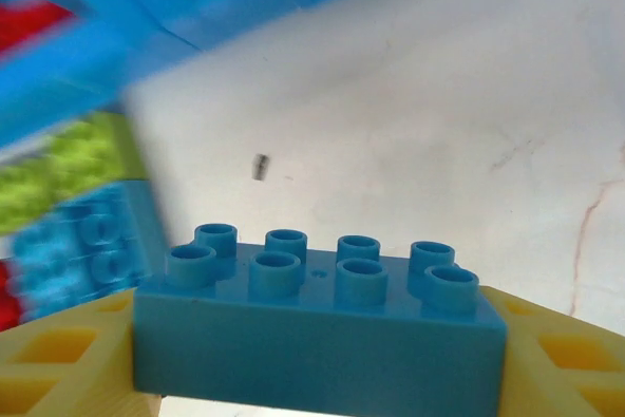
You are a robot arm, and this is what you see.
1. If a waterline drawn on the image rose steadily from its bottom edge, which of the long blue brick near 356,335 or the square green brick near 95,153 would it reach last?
the square green brick
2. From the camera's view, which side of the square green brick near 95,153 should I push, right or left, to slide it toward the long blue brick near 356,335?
left
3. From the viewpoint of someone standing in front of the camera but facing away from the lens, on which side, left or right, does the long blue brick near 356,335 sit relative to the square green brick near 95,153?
right
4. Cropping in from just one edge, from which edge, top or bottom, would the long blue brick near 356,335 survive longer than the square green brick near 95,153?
top
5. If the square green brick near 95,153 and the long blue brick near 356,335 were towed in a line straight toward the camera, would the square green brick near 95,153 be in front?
no
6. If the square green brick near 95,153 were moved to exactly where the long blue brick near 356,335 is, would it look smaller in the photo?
no
